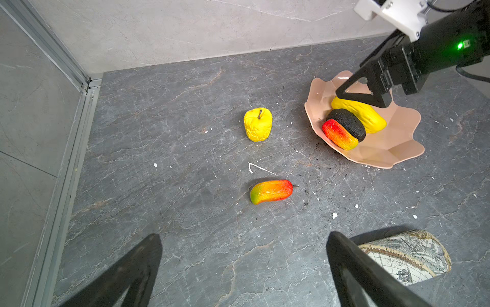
[request] If the black oval fruit at (346,118) were turned to face away from the bumpy yellow fruit at (257,118), which way would it face in the image, right or left?
[reply] right
[request] Would pushing the bumpy yellow fruit at (257,118) toward the black oval fruit at (346,118) send it rightward in this image?
[reply] yes
